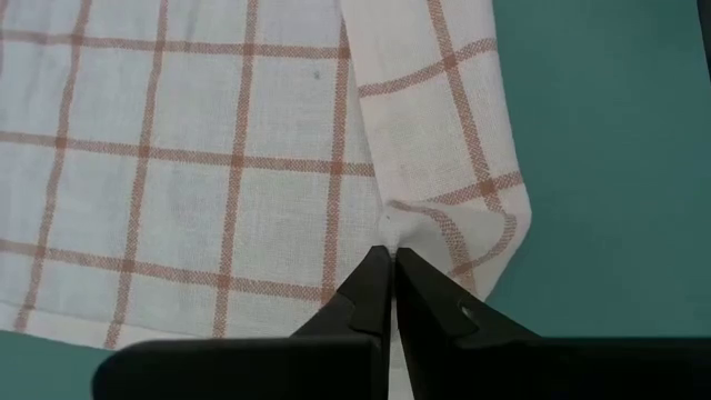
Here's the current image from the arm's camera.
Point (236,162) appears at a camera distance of 7.1 inches.
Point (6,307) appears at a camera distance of 7.4 inches.
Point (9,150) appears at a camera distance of 7.8 inches.
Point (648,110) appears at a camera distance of 6.8 inches.
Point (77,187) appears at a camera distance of 7.5 inches.
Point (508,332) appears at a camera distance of 2.3 inches.
